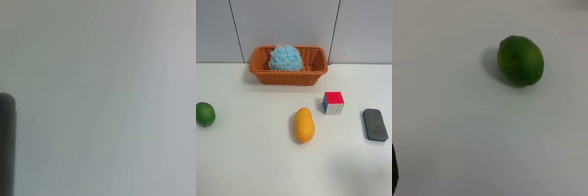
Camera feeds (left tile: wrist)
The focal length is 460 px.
Query: distance from camera to the surface at (x=7, y=74), in centimetres? Digits only.
Result: 36.2
Query: Report the depth value at the surface at (x=27, y=138). Give it in centimetres. Digits only.
Result: 32.1
Query: depth of the surface at (x=96, y=101)
Give it in centimetres. Digits only.
Result: 34.2
